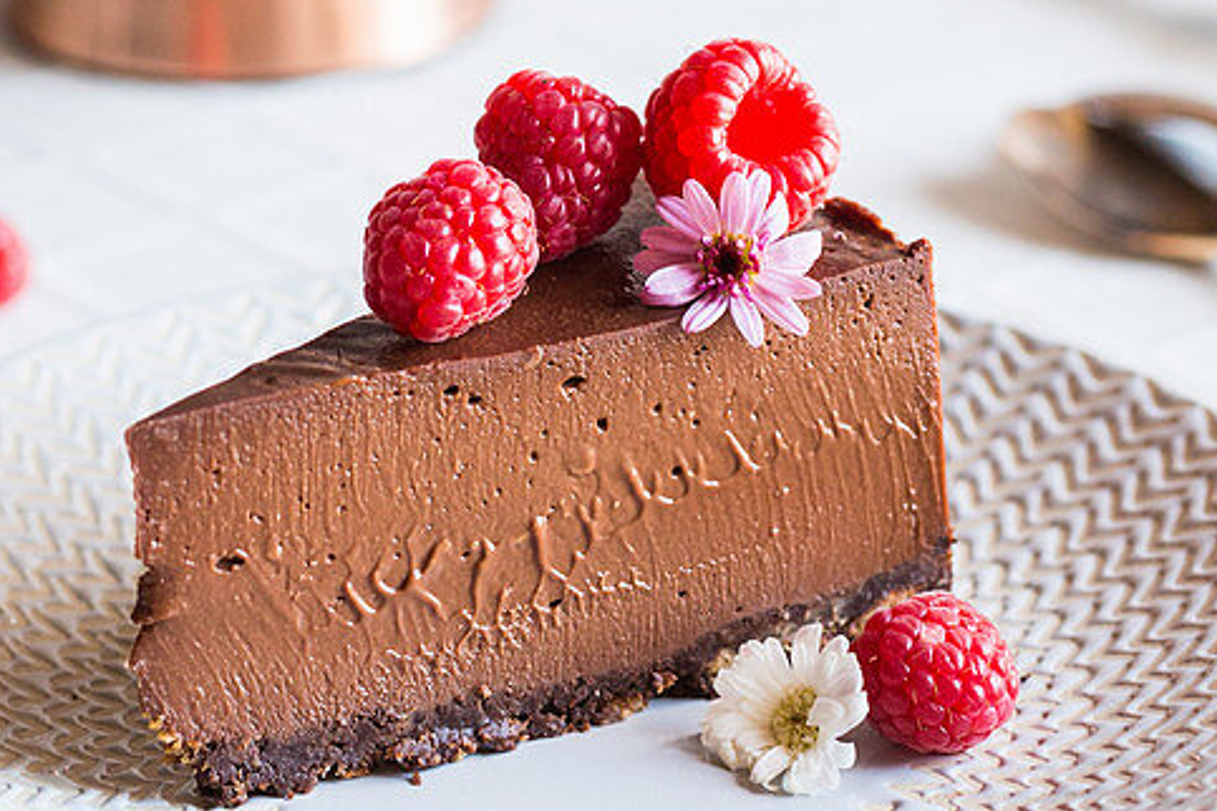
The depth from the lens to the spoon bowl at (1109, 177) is 29.5 inches.
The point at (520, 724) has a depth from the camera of 22.5 inches.
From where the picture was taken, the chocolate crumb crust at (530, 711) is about 22.7 inches away.
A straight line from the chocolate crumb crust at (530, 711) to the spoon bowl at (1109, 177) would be 8.0 inches long.
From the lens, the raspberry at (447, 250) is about 22.0 inches away.
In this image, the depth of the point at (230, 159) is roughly 30.5 inches.
